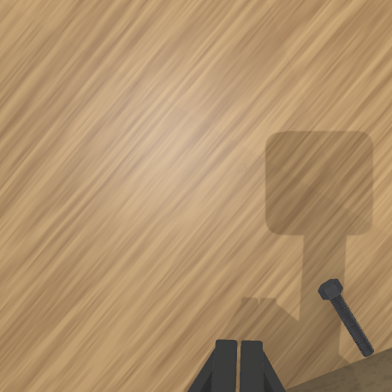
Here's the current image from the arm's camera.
Prompt: Say whether the arm needs to shift left or right to align with the bolt. Use a full sentence.
Response: In the photo, the bolt is found to the right of the gripper.

Prompt: How far forward is the bolt, measured from the fingertips along where the gripper points? Use a full sentence.
Response: Ignoring sideways offset, the bolt is ahead of the fingertips along the gripper's axis by 4.8 cm.

